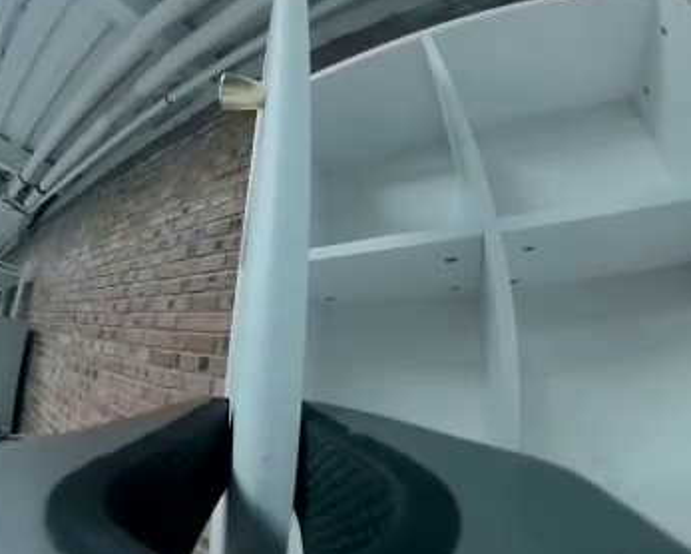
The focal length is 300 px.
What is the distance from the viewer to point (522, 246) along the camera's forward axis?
30.2cm

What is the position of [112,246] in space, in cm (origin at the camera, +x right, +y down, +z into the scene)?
(-105.7, -13.3, 110.1)

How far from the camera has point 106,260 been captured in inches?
42.71

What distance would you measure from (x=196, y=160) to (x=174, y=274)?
18.72 inches

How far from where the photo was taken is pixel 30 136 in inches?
52.18

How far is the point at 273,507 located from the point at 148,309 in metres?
1.015

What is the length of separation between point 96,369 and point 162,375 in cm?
45.2

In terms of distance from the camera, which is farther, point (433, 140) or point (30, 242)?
point (30, 242)

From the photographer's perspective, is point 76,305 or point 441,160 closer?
point 441,160

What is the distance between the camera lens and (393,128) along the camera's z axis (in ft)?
1.795

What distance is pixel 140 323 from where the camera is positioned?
0.867m

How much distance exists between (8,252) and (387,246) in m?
4.881

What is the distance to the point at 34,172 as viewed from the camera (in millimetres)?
1224

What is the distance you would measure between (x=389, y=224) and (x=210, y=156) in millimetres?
786

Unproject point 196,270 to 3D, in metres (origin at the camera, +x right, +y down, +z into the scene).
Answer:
(-0.447, -0.017, 0.831)

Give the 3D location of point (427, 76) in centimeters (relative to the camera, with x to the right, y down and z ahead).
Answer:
(14.6, -31.0, 43.5)

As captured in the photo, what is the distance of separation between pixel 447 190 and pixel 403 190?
0.081 m

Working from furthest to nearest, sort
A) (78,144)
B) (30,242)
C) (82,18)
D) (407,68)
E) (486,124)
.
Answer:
(30,242) → (78,144) → (82,18) → (486,124) → (407,68)

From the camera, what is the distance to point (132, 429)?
0.215ft

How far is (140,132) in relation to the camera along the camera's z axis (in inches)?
45.55

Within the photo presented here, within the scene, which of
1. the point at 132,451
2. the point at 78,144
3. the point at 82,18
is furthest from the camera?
the point at 78,144

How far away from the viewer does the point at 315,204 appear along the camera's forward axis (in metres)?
0.589

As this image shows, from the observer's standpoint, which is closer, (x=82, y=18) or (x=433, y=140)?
(x=433, y=140)
